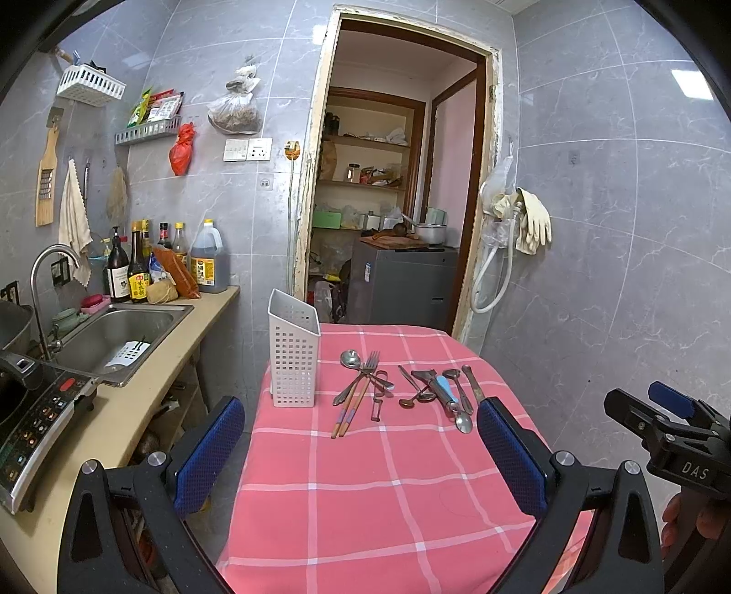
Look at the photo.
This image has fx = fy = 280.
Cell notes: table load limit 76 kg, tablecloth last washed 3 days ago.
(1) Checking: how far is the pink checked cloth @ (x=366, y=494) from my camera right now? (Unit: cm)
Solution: 28.8
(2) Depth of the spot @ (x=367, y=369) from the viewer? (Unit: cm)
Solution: 57.2
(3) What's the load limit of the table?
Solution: 76 kg
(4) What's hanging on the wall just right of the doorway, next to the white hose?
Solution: A rubber glove
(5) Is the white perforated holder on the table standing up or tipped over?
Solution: It's standing upright.
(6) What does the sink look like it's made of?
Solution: Stainless steel
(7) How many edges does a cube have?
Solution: 12
